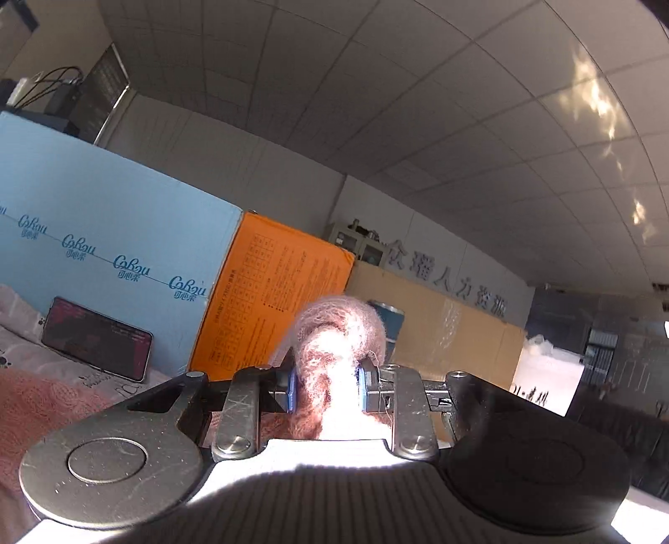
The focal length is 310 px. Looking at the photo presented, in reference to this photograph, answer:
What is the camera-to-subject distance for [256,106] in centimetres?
323.8

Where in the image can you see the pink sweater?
(334, 330)

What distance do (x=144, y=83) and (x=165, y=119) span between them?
66.0 cm

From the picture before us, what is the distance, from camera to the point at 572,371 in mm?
552

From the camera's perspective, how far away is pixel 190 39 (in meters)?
2.144

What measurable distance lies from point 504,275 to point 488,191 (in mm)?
2702

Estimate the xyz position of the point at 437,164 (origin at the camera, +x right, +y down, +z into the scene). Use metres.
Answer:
(1.229, -1.242, 3.086)

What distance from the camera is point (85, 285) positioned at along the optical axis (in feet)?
1.107

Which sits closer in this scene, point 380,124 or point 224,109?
point 380,124

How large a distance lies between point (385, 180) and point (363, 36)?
7.926 feet

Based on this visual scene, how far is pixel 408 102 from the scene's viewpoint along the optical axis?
229.5cm

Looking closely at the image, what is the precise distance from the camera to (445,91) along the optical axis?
6.417 feet

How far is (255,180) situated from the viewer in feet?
12.825

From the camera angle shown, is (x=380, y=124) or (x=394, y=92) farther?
(x=380, y=124)

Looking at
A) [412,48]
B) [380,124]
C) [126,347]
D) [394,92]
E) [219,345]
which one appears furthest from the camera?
[380,124]

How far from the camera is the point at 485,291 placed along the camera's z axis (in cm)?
502.4

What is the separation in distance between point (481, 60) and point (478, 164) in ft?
4.498

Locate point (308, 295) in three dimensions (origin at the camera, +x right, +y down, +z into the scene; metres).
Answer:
(-0.025, 0.027, 0.507)
